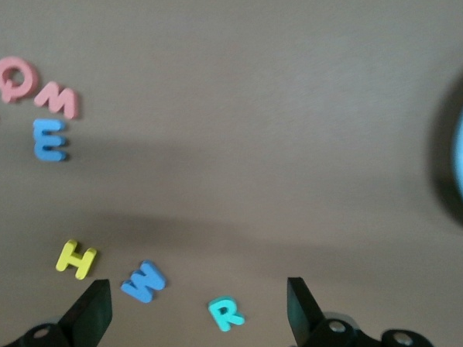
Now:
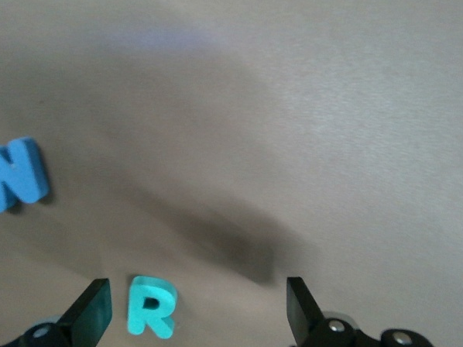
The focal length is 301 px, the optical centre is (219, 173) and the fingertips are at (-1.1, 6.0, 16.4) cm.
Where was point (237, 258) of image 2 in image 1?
[270, 266]
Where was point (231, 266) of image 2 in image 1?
[268, 274]
